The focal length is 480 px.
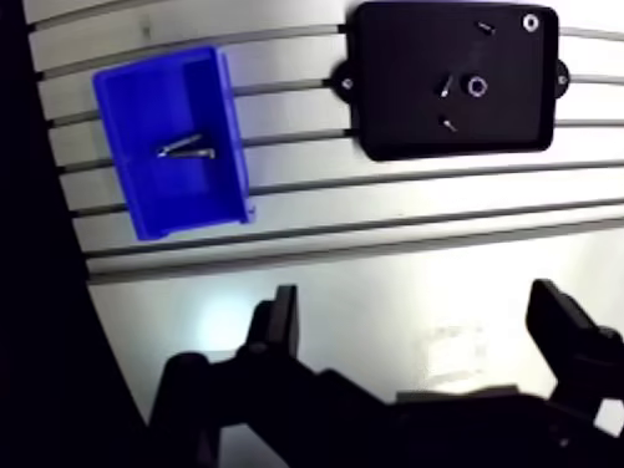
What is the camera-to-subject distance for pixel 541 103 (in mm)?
434

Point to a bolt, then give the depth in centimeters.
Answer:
[204, 153], 43.1 centimeters

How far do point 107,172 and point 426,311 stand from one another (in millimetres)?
380

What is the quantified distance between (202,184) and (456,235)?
0.897 feet

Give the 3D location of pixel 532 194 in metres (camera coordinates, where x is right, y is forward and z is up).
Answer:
(0.242, 0.486, 0.044)

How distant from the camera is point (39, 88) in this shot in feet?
1.323

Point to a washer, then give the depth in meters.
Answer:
(477, 86), 0.421 meters

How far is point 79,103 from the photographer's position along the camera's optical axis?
0.412 meters

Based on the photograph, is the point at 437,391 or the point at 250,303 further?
the point at 437,391

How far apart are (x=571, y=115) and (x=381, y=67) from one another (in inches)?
8.53

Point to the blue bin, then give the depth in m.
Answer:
(136,205), 0.390 m

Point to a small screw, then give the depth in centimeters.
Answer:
(446, 88), 42.0 centimeters

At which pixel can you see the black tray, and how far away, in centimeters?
(404, 130), 44.3 centimeters

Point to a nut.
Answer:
(532, 21)

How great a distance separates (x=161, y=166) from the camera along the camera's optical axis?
17.38 inches

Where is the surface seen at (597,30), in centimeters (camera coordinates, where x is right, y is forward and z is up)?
(29.8, 40.5, 21.7)

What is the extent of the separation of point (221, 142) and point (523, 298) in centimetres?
39.4

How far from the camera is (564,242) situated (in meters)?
0.507

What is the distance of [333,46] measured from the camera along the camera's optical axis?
0.407 m

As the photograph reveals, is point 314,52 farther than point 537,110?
No

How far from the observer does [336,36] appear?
40.4cm

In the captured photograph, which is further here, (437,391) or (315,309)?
(437,391)

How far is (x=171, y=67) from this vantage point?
402mm
